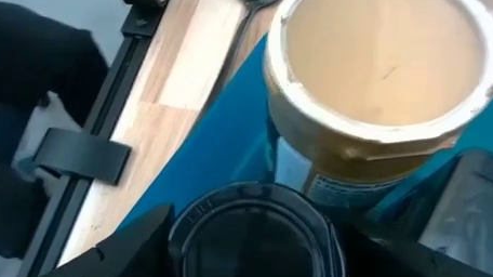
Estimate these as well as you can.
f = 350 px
**Question:** Does the tan-lidded jar @ (382,55) need to move down or up in the image so that it reaches the dark round pot @ (251,272)?
**Answer:** Down

**Question:** From the viewpoint of the camera, is the tan-lidded jar @ (382,55) to the right or left of the dark round pot @ (251,272)?
**Answer:** Right

